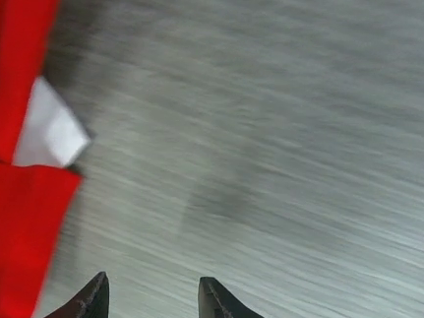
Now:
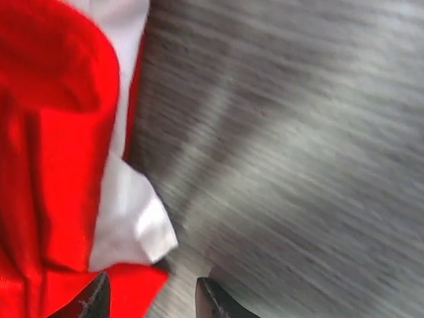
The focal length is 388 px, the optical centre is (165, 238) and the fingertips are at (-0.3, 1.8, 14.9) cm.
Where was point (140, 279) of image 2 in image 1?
[54, 181]
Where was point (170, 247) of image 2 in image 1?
[82, 149]
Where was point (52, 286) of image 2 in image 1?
out of view
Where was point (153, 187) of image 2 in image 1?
[64, 99]
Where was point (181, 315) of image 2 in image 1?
[99, 217]
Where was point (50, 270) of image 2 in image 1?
out of view
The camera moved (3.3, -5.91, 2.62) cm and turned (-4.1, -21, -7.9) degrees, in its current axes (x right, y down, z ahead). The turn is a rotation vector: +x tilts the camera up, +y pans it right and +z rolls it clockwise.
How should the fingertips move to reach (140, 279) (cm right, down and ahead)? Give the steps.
In image 1: (54, 181)
Lens distortion: small
With the camera's turn undone = (54, 181) rotated by (4.1, 21, 7.9) degrees = (209, 150)
Shift in y = 150 - 279 = -129 px
Pixels from centre = 150 - 238 = -88 px
Depth = (focal length * move down - pixels from centre * move ahead) / shift = (388 * (-5.91) - (-88) * 2.62) / (-129) = (-2293.08 - (-230.56)) / (-129) = -2062.52 / (-129) = 16.0 cm
Right of the camera = (x - centre x) * depth / focal length = (140 - 165) * 16.0 / 388 = -1.0 cm
Down from the camera = (y - centre y) * depth / focal length = (279 - 238) * 16.0 / 388 = 1.7 cm
From the fingertips = (right, down, depth) - fingertips = (-1.0, 1.7, 16.0) - (-0.3, 1.8, 14.9) = (-0.7, -0.1, 1.1) cm
If I closed now, would that point be between the fingertips? maybe
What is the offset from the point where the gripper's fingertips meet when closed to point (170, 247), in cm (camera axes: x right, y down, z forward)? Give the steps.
In image 1: (82, 149)
Lens distortion: small
With the camera's turn undone = (82, 149) rotated by (4.1, 21, 7.9) degrees = (241, 119)
Shift in y = 119 - 247 = -128 px
Pixels from centre = 119 - 238 = -119 px
Depth = (focal length * move down - pixels from centre * move ahead) / shift = (388 * (-5.91) - (-119) * 2.62) / (-128) = (-2293.08 - (-311.78)) / (-128) = -1981.3 / (-128) = 15.5 cm
Right of the camera = (x - centre x) * depth / focal length = (170 - 165) * 15.5 / 388 = 0.2 cm
Down from the camera = (y - centre y) * depth / focal length = (247 - 238) * 15.5 / 388 = 0.4 cm
From the fingertips = (right, down, depth) - fingertips = (0.2, 0.4, 15.5) - (-0.3, 1.8, 14.9) = (0.5, -1.4, 0.6) cm
If I closed now, would that point be between the fingertips? maybe
